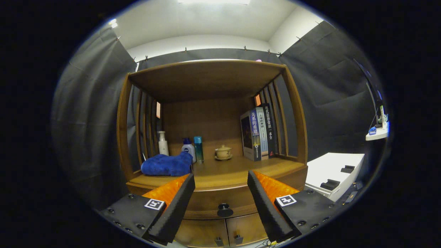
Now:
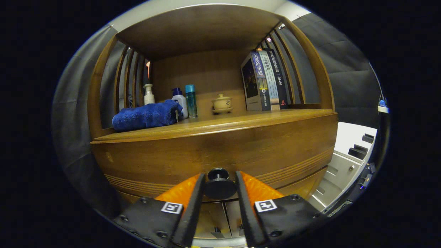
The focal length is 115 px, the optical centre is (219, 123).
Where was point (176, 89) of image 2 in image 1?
[186, 139]
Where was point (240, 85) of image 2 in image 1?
[239, 134]
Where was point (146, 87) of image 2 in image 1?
[160, 133]
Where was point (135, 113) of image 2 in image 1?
[163, 167]
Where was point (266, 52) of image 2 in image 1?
[262, 108]
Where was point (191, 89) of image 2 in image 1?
[199, 141]
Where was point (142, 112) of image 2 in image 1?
[169, 168]
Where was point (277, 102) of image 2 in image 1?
[266, 154]
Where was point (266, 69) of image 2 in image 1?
[261, 126]
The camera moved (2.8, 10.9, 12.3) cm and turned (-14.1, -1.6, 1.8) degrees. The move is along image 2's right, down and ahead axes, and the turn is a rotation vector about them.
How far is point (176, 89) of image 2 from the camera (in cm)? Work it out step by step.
In image 1: (186, 139)
Lens distortion: too large to triangulate
Depth by eye ~ 42.1 cm
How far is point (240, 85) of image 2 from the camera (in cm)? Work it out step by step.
In image 1: (239, 134)
Lens distortion: too large to triangulate
Depth by eye ~ 50.7 cm
